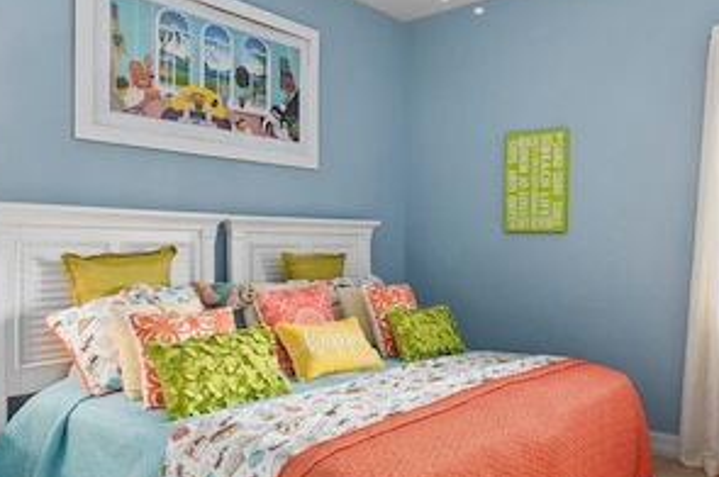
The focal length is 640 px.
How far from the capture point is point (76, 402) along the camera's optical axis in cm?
244

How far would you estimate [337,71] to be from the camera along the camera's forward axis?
13.7 feet

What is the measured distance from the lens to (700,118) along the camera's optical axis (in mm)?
3201

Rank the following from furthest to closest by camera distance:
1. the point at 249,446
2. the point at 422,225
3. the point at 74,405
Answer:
the point at 422,225, the point at 74,405, the point at 249,446

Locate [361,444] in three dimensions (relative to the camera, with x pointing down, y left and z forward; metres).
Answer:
(0.58, -0.02, 1.79)

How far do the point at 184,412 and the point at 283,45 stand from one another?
7.86 ft

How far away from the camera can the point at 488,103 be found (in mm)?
4137

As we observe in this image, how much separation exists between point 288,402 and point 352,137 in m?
2.42

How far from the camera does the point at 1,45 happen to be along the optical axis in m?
2.86

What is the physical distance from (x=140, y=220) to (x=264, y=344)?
3.57 feet

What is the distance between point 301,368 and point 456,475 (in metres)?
1.06

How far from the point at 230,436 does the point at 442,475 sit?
624 mm

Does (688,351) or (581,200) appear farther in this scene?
(581,200)

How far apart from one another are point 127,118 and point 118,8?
502 millimetres

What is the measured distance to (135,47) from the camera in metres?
3.21

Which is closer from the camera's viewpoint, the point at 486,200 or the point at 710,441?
the point at 710,441

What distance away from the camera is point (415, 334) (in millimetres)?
3120

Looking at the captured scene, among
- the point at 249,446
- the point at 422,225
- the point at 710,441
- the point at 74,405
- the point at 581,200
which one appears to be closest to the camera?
the point at 249,446

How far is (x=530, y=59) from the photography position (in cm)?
392

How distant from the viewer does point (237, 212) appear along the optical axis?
12.1 feet

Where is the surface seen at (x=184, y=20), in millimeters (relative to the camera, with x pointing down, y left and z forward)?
(-1100, 857, 3380)

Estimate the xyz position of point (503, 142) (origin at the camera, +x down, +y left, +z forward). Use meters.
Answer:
(-0.62, -0.95, 4.05)

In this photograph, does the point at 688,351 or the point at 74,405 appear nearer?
the point at 74,405
